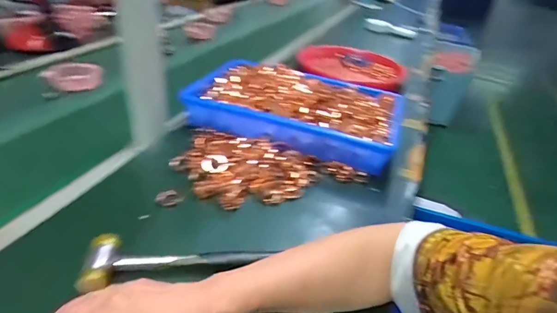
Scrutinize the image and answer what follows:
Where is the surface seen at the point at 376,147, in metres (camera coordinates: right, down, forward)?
(0.145, -0.013, 0.534)

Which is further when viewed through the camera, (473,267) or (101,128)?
(101,128)

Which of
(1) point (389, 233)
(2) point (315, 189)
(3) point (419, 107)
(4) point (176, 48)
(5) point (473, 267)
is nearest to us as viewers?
(5) point (473, 267)

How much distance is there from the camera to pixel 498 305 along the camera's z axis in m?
0.244

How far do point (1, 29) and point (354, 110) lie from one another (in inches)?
33.44

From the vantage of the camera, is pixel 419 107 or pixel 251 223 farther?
pixel 419 107

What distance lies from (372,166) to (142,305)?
0.387 metres

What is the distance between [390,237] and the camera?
0.348 metres

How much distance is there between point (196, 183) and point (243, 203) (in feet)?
0.244

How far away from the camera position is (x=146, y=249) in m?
0.599

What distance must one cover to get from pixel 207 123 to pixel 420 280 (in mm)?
419

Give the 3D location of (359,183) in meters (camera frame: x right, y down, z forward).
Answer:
(0.122, 0.042, 0.547)

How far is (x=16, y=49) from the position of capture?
0.873 metres

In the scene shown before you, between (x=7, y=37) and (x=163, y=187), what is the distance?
0.627 m

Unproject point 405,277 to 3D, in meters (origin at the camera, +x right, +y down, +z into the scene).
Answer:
(0.115, 0.110, 0.328)

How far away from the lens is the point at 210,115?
59.7cm

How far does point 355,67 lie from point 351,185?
55.5 centimetres

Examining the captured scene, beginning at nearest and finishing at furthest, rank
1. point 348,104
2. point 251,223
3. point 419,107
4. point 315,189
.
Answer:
point 251,223
point 315,189
point 348,104
point 419,107

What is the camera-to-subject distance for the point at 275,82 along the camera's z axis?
27.20 inches

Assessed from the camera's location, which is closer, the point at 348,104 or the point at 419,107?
the point at 348,104

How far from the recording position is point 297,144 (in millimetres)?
580

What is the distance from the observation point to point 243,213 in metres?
0.474

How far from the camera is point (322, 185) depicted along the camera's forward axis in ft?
1.761
